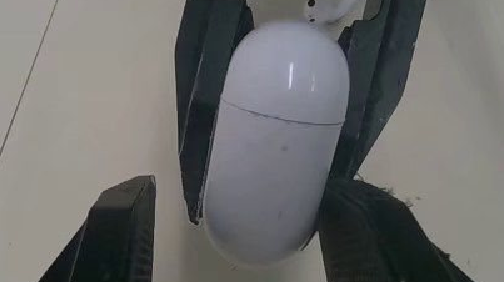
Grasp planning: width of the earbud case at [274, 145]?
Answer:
Approximately 2.1 centimetres.
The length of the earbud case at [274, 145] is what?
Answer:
Around 4.3 centimetres long.
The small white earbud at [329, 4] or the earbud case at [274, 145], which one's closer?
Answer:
the earbud case
